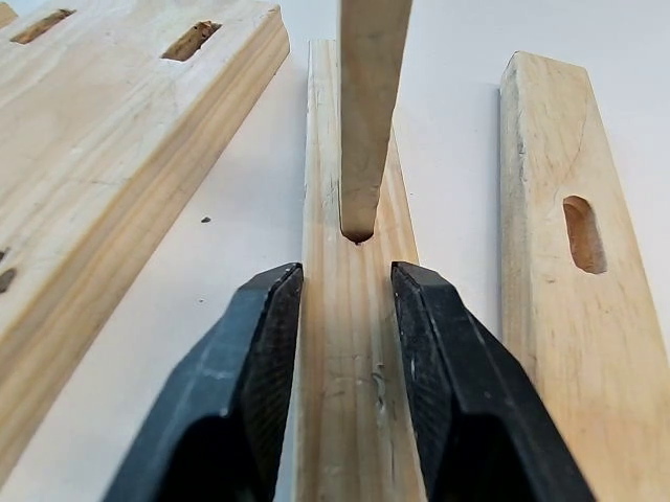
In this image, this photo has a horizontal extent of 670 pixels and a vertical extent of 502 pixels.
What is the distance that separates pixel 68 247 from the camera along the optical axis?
0.09m

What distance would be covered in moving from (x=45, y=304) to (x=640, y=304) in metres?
0.17

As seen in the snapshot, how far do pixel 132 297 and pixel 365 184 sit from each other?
88 millimetres

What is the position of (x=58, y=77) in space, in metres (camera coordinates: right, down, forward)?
(-0.124, -0.079, 0.136)

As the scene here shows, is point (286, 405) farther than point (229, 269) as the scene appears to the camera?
No

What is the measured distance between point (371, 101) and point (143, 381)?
10.0cm

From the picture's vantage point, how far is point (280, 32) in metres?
0.17

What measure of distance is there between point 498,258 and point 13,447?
0.521 feet

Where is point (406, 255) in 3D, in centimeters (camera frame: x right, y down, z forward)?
(2.1, -0.1, 10.7)

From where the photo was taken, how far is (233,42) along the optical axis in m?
0.15

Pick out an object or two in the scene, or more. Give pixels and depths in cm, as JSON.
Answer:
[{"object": "leg", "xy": [352, 366], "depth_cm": 8.7}]

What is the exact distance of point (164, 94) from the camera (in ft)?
0.43

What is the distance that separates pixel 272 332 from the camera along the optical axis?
0.07 metres

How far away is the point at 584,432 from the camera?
78 mm

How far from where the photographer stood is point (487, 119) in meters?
0.16

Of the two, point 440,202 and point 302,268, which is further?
point 440,202

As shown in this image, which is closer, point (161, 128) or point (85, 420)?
point (85, 420)

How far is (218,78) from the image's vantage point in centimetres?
13.7
